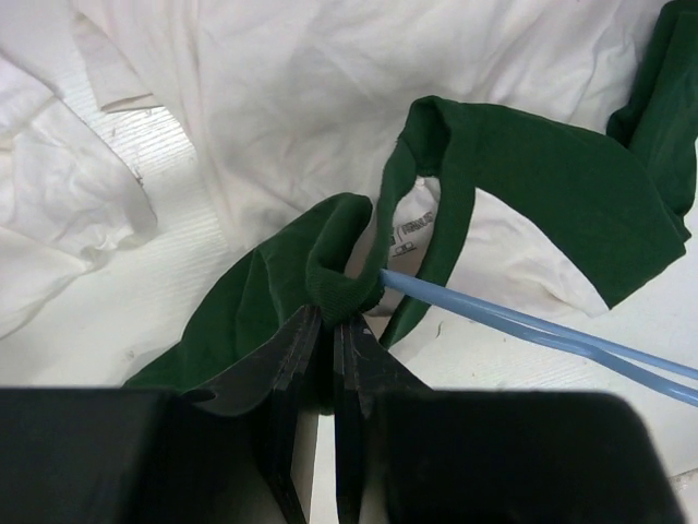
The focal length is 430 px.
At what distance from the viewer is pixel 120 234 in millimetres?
288

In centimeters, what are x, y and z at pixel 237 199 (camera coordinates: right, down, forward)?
(-8.0, -5.2, 31.7)

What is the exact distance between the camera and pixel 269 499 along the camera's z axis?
0.243ft

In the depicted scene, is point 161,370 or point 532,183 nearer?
point 532,183

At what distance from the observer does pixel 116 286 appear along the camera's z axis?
0.327m

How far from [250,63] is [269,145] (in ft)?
0.185

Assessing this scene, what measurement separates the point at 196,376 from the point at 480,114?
0.886 ft

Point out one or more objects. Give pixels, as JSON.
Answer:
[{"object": "hanger", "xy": [525, 328]}]

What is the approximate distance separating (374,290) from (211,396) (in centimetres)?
8.1

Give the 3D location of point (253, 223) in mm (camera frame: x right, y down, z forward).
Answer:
(-69, -34, 322)

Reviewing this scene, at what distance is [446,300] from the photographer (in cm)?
15.5

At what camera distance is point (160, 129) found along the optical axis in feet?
0.993

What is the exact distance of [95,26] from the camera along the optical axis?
284 millimetres

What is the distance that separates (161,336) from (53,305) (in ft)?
0.279

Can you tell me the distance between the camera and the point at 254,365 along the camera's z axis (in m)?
0.090

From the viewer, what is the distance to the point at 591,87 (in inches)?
12.34

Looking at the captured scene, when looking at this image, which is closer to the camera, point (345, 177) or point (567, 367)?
point (345, 177)

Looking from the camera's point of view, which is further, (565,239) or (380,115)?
(380,115)
